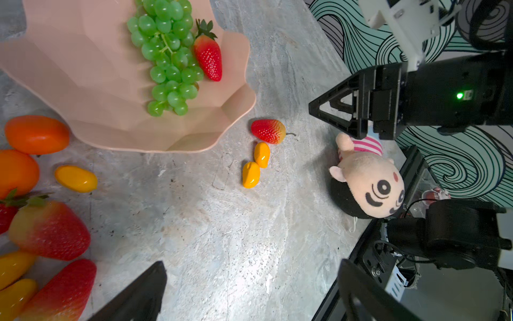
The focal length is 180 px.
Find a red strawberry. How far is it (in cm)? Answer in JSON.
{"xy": [207, 50], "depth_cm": 24.9}
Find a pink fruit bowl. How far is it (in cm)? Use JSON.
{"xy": [75, 60], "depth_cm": 20.4}
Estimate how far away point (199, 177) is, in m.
0.254
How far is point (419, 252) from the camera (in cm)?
29.5
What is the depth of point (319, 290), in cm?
28.2
